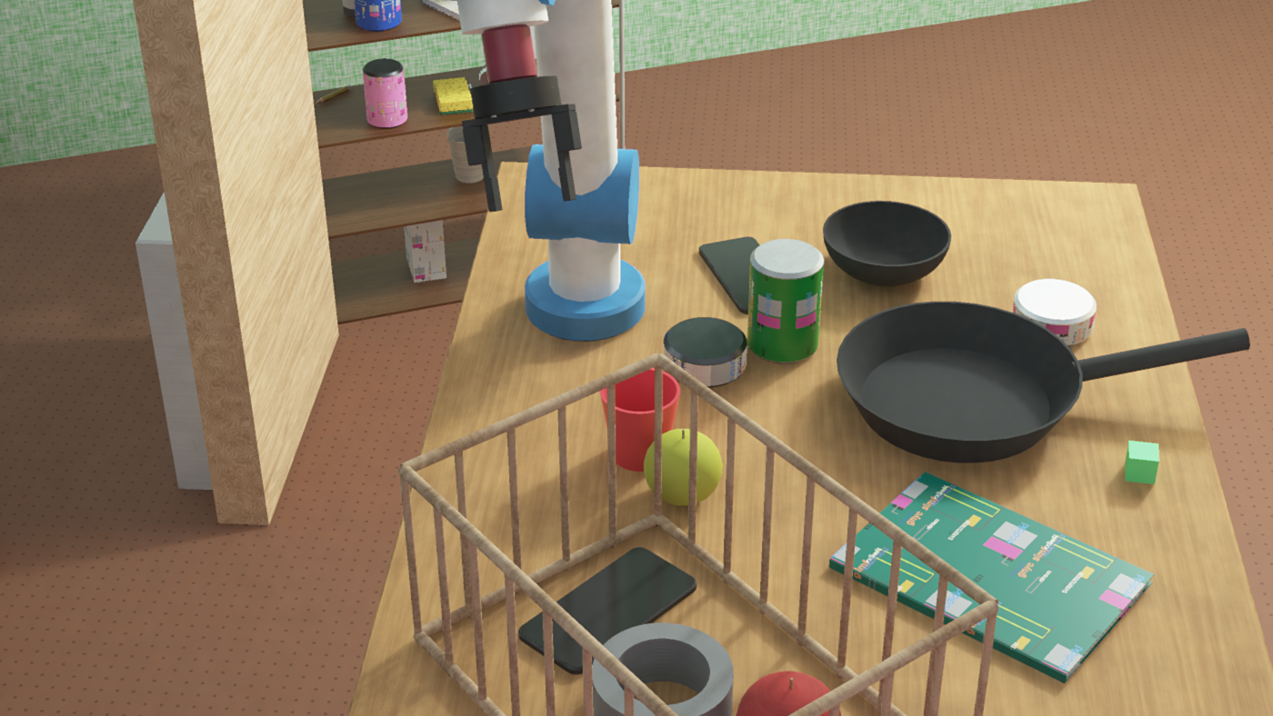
### Quick one: depth of the pan @ 981,376?
Maybe 1.9 metres.

### closer to camera: the spot at pixel 53,482 or the cube @ 1141,462?
The cube @ 1141,462 is closer to the camera.

### If I drew a straight line from the can @ 785,301 to the spot at pixel 1081,566, how long would it be?
Roughly 0.4 metres in a straight line.

### the camera and the spot at pixel 811,267 more than 0.86 metres apart? (Y/N)
Y

### What is the distance between the camera and the spot at pixel 799,34?
The camera is 4.7 metres from the spot at pixel 799,34.

### Of the two, the spot at pixel 25,173 and the can @ 785,301, which is closest to the camera?
The nearer one is the can @ 785,301.

### What's the depth to the spot at pixel 587,220?
I'd say 1.9 metres.

### Estimate the camera's range to the spot at pixel 586,295.
Close to 2.0 metres.

